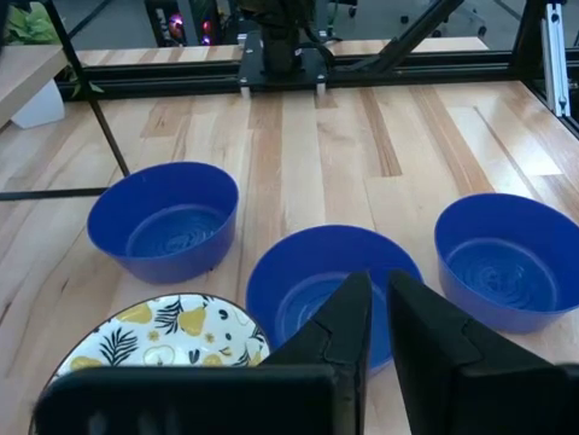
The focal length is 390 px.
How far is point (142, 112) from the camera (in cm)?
54.8
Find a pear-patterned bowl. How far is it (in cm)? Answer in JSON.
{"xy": [180, 330], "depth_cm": 26.2}
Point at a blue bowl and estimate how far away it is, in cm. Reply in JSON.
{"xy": [162, 219], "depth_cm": 38.7}
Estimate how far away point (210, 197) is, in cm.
38.8
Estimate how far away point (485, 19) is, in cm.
288.6
